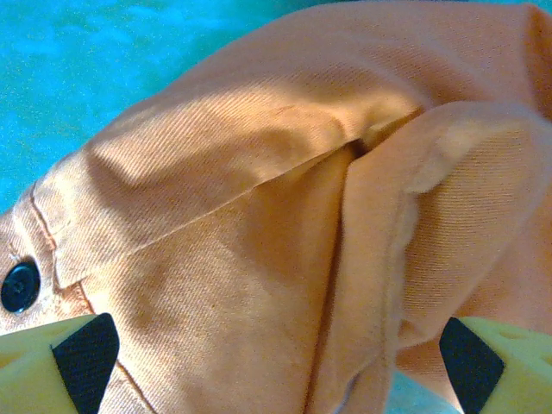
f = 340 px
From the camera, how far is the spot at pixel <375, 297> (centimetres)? The depth is 12.8 centimetres.
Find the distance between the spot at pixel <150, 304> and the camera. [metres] That's 0.135 metres.
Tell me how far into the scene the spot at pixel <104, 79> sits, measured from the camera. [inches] Its depth is about 8.4 inches.
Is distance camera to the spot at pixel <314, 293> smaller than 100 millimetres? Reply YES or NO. NO.
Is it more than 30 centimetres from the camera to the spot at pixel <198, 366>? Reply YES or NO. NO.
